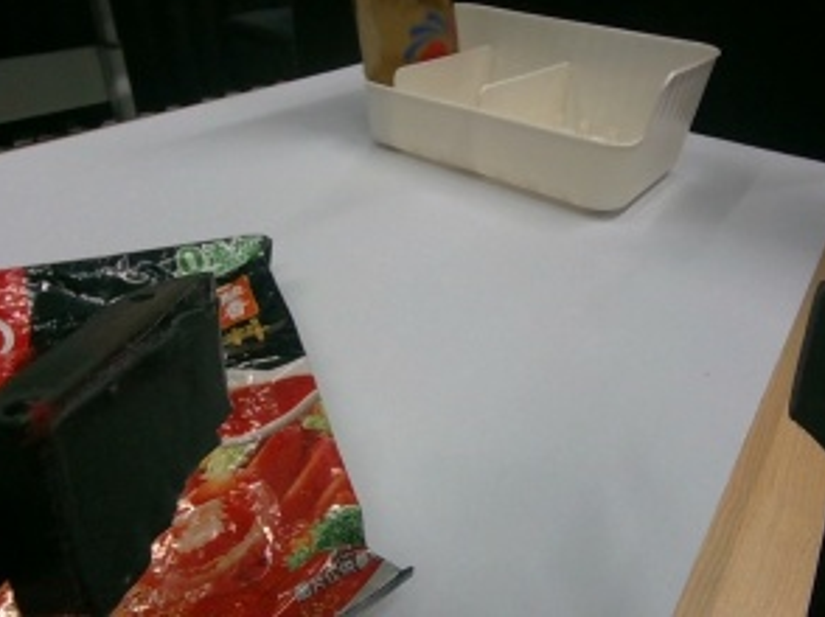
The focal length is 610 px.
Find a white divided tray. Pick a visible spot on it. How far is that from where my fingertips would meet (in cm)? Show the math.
Where the fingertips would meet: at (504, 322), depth ≈ 11.4 cm
White divided tray: at (557, 105), depth ≈ 49.3 cm
Ahead = object depth - fingertip depth = 49.3 - 11.4 = 37.9 cm
Right of the fingertips ≈ 7.5 cm
Down from the fingertips ≈ -15.1 cm
Total distance = √(ahead² + right² + down²) = √(37.9² + 7.5² + (-15.1)²) = 41.5 cm
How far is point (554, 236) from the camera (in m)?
0.373
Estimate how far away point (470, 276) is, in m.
0.329
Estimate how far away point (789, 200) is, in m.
0.439
